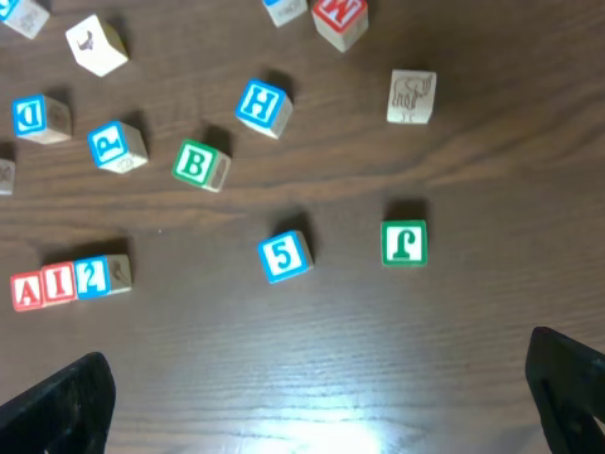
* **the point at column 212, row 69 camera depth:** 13.4 inches
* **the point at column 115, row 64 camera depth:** 13.8 inches
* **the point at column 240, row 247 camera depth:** 13.0 inches
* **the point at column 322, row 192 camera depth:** 12.6 inches
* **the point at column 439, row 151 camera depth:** 12.0 inches
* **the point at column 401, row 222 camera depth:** 11.0 inches
